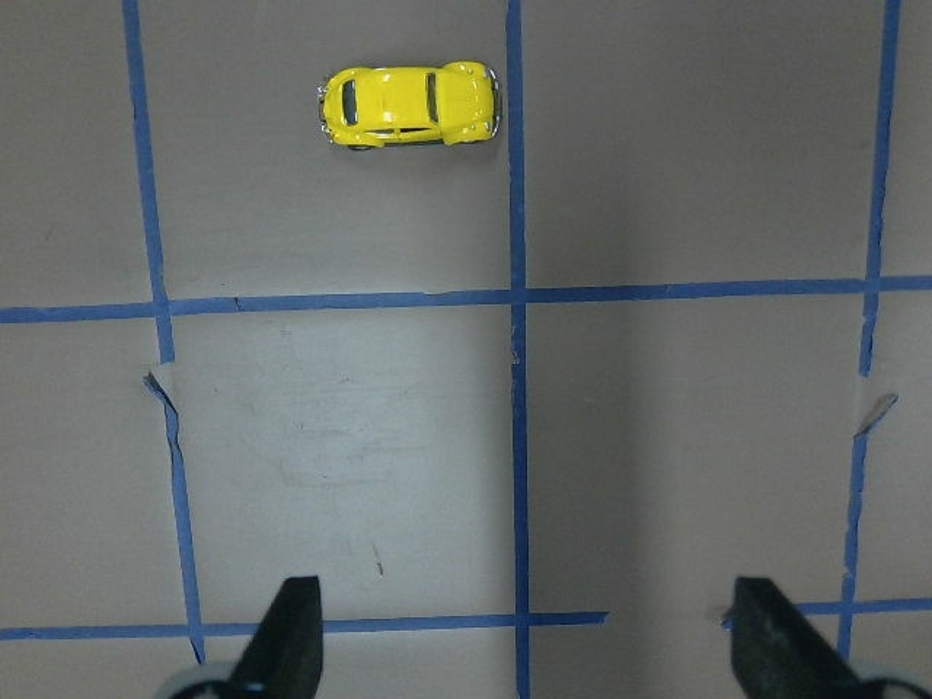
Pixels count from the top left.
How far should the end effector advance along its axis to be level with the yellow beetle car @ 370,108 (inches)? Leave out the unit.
10.6
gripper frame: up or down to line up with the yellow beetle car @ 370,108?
up
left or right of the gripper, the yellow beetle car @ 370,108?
left
